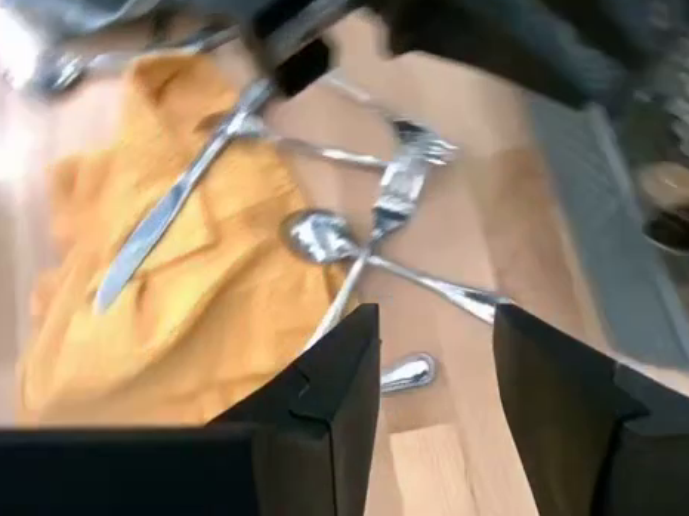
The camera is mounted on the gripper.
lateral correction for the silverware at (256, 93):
Left
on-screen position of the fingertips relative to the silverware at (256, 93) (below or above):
Below
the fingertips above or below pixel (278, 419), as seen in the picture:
Above
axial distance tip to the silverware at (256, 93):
12.0 in
